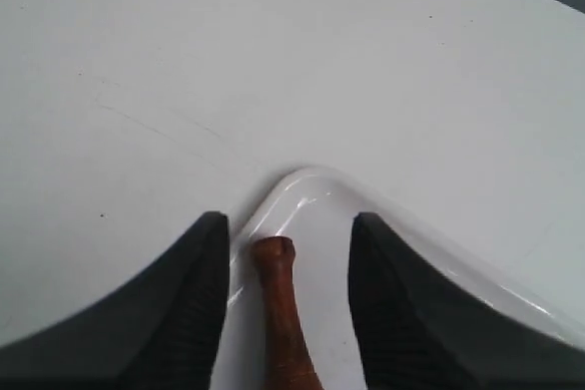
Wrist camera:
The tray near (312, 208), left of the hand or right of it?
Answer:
right
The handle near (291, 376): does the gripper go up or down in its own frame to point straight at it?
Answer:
down
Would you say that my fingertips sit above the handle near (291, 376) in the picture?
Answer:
yes
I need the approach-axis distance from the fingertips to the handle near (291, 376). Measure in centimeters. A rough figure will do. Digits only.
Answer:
8
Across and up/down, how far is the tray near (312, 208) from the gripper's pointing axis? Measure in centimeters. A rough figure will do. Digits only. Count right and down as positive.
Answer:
[2, 7]
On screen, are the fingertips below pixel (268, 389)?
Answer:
no
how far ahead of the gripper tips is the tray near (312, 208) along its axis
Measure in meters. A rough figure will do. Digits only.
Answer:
0.16
